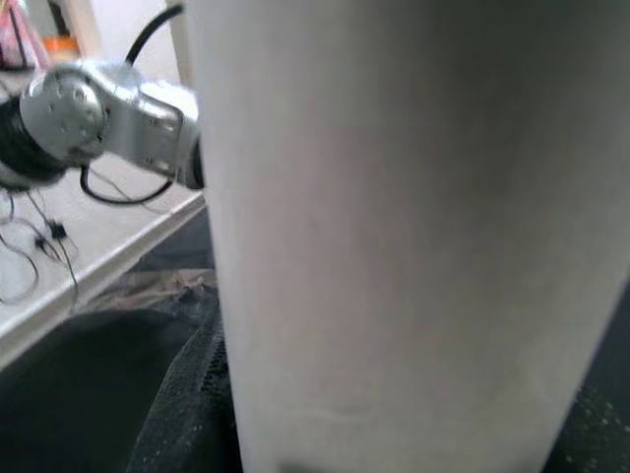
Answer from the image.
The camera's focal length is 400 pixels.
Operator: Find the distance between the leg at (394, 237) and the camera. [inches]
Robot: 1.9in
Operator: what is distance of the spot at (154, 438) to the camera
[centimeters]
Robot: 5.7cm
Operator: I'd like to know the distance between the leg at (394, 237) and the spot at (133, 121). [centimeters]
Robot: 24.7cm
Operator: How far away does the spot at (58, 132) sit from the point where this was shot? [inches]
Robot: 9.8in
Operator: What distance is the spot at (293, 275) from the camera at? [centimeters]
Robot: 5.3cm
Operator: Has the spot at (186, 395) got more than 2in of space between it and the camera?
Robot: yes
